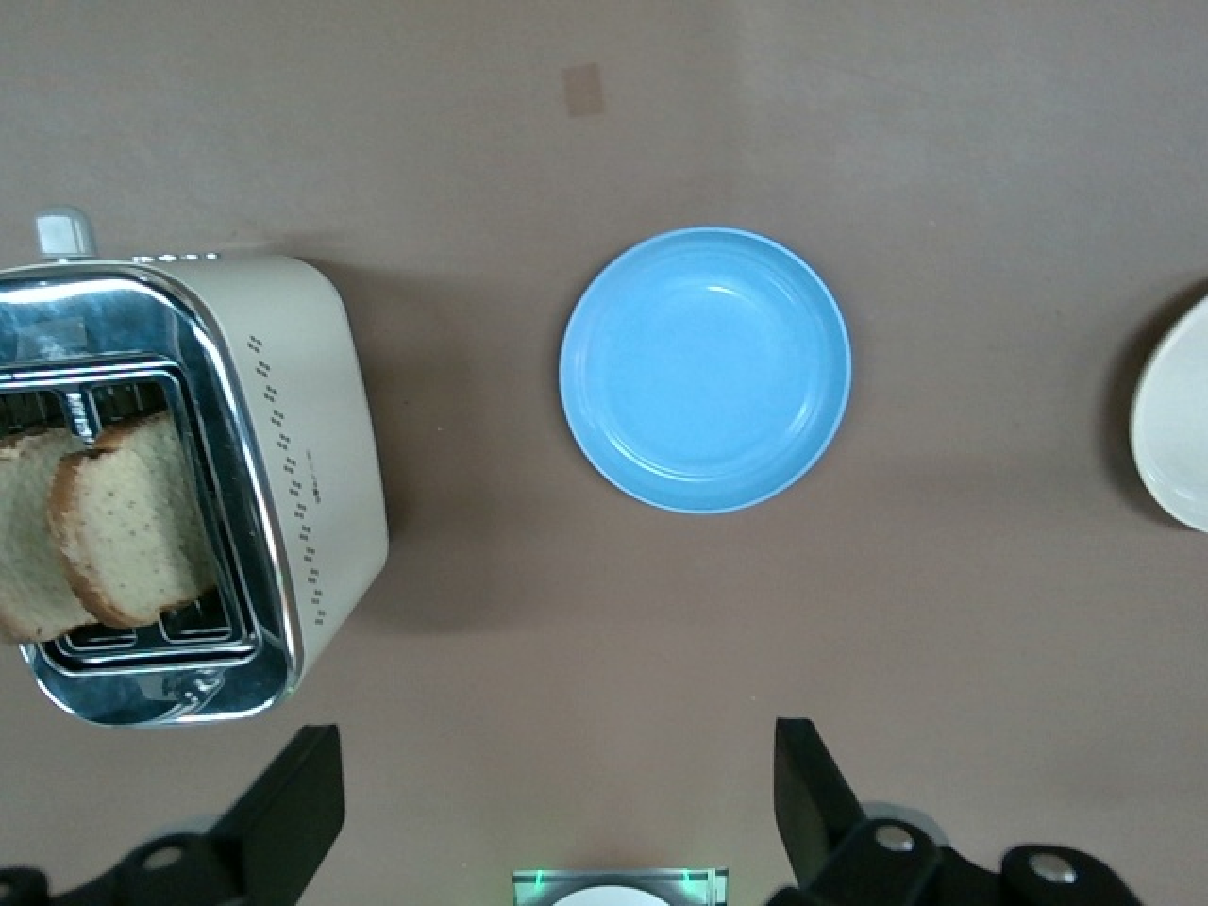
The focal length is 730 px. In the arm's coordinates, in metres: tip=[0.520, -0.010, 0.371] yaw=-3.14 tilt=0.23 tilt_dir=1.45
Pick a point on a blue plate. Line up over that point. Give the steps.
Blue plate: at (706, 376)
Where the gripper would land: (608, 387)
Gap right in the image ≈ 0.069 m
Gap up in the image ≈ 0.006 m
Image right, in the arm's axes = (cos(yaw), sin(yaw)) = (cos(-3.14), sin(-3.14)) = (-1.000, -0.002)
Image up, in the arm's axes = (-sin(yaw), cos(yaw)) = (0.002, -1.000)
Move = gap right * image right + gap up * image up = 0.069 * (-1.000, -0.002) + 0.006 * (0.002, -1.000) = (-0.069, -0.006) m
Goal = tip + move = (0.520, -0.010) + (-0.069, -0.006) = (0.451, -0.016) m
Length of the move = sqrt((-0.069)^2 + (-0.006)^2) = 0.069 m
Already lined up (within 0.02 m)? 0.069 >= 0.02, so no
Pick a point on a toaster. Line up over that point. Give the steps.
Toaster: at (233, 344)
Where the gripper would land: (608, 387)
Gap right in the image ≈ -0.178 m
Gap up in the image ≈ 0.057 m
Image right, in the arm's axes = (cos(yaw), sin(yaw)) = (cos(-3.14), sin(-3.14)) = (-1.000, -0.002)
Image up, in the arm's axes = (-sin(yaw), cos(yaw)) = (0.002, -1.000)
Move = gap right * image right + gap up * image up = -0.178 * (-1.000, -0.002) + 0.057 * (0.002, -1.000) = (0.178, -0.057) m
Goal = tip + move = (0.520, -0.010) + (0.178, -0.057) = (0.698, -0.067) m
Length of the move = sqrt(0.178^2 + (-0.057)^2) = 0.187 m
Already lined up (within 0.02 m)? 0.187 >= 0.02, so no
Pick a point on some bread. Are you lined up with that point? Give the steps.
Bread: at (40, 608)
Where the gripper would land: (608, 387)
Gap right in the image ≈ -0.275 m
Gap up in the image ≈ -0.065 m
Image right, in the arm's axes = (cos(yaw), sin(yaw)) = (cos(-3.14), sin(-3.14)) = (-1.000, -0.002)
Image up, in the arm's axes = (-sin(yaw), cos(yaw)) = (0.002, -1.000)
Move = gap right * image right + gap up * image up = -0.275 * (-1.000, -0.002) + (-0.065) * (0.002, -1.000) = (0.275, 0.066) m
Goal = tip + move = (0.520, -0.010) + (0.275, 0.066) = (0.795, 0.056) m
Length of the move = sqrt(0.275^2 + 0.066^2) = 0.283 m
Lined up (within 0.02 m)? 0.283 >= 0.02, so no
